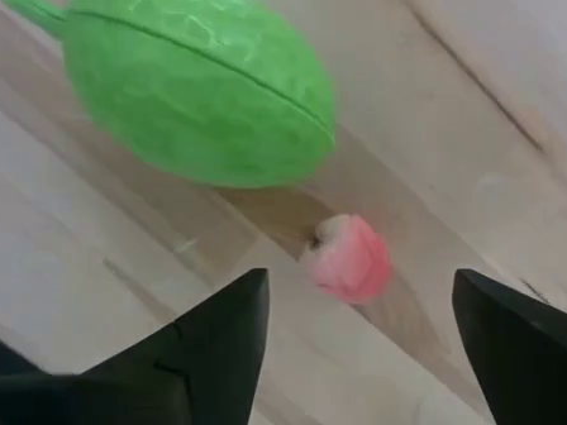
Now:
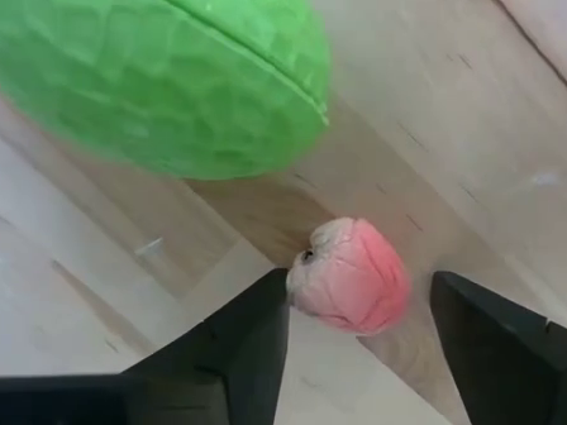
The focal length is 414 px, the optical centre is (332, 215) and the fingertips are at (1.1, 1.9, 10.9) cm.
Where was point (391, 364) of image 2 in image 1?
[382, 327]
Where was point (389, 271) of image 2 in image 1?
[377, 252]
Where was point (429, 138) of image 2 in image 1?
[406, 151]
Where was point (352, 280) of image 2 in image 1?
[349, 260]
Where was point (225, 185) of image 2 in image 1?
[250, 192]
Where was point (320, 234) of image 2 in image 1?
[324, 227]
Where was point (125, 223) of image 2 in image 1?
[167, 226]
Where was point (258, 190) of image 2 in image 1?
[276, 195]
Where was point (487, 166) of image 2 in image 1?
[449, 171]
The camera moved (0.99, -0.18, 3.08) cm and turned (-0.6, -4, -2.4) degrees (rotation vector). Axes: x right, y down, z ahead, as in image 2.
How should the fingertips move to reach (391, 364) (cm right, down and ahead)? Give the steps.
Match in image 1: (382, 327)
Lens distortion: small
Corrected for the turn = (382, 327) rotated by (0.6, 4, 2.4) degrees = (407, 326)
Shift in y = 326 - 364 = -38 px
Pixels from centre = 326 - 215 = 111 px
Depth = (focal length × move down - pixels from centre × move ahead) / shift = (414 × (-0.18) - 111 × 3.08) / (-38) = (-74.52 - 341.88) / (-38) = -416.4 / (-38) = 11.0 cm
Right of the camera = (x - centre x) × depth / focal length = (391 - 332) × 11.0 / 414 = 1.6 cm
Down from the camera = (y - centre y) × depth / focal length = (364 - 215) × 11.0 / 414 = 4.0 cm
From the fingertips = (right, down, depth) - fingertips = (1.6, 4.0, 11.0) - (1.1, 1.9, 10.9) = (0.5, 2.1, 0.1) cm
Would closing now pinch that exact spot? no
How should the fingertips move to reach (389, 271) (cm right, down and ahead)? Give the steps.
Match in image 1: (377, 252)
Lens distortion: small
Corrected for the turn = (377, 252) rotated by (0.6, 4, 2.4) degrees = (405, 250)
Shift in y = 250 - 271 = -21 px
Pixels from centre = 250 - 215 = 35 px
Depth = (focal length × move down - pixels from centre × move ahead) / shift = (414 × (-0.18) - 35 × 3.08) / (-21) = (-74.52 - 107.8) / (-21) = -182.32 / (-21) = 8.7 cm
Right of the camera = (x - centre x) × depth / focal length = (389 - 332) × 8.7 / 414 = 1.2 cm
Down from the camera = (y - centre y) × depth / focal length = (271 - 215) × 8.7 / 414 = 1.2 cm
From the fingertips = (right, down, depth) - fingertips = (1.2, 1.2, 8.7) - (1.1, 1.9, 10.9) = (0.1, -0.7, -2.2) cm
Would closing now pinch that exact spot? maybe
